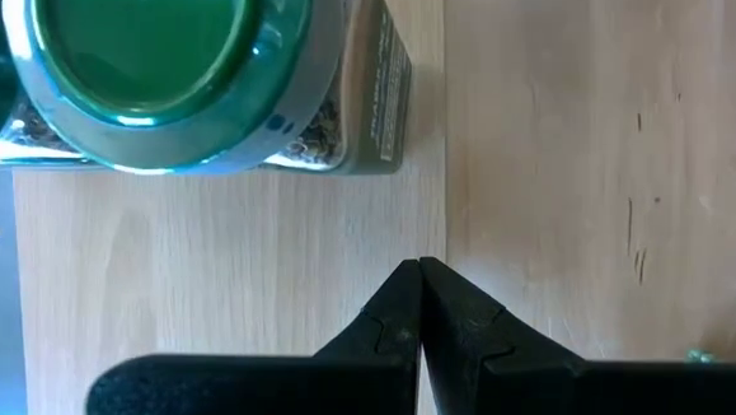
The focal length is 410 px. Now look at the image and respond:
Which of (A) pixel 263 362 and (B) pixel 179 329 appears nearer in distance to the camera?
(A) pixel 263 362

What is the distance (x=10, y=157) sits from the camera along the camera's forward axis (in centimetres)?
8.3

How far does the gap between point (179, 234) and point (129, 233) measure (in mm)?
24

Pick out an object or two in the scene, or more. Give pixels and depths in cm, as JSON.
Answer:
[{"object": "green-capped jar", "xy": [163, 65], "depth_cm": 5.0}]

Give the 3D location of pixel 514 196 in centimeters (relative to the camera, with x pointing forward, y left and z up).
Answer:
(18.5, -6.7, 0.5)

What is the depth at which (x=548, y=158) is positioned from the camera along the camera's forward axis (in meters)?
0.18

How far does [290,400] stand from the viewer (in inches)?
1.40

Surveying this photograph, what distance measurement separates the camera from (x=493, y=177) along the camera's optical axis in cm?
18.6

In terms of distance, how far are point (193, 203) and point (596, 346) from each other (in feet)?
0.61

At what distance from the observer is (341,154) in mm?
81

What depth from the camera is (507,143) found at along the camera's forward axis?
0.603 feet

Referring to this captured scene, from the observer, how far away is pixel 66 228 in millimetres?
184

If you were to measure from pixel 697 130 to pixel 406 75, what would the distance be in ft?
0.43

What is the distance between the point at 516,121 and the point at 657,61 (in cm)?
6.2

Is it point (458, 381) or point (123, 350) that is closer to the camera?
point (458, 381)

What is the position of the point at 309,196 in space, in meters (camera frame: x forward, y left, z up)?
(0.159, 0.022, 0.004)

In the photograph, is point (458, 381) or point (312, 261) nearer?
point (458, 381)

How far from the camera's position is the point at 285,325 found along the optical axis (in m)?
0.17
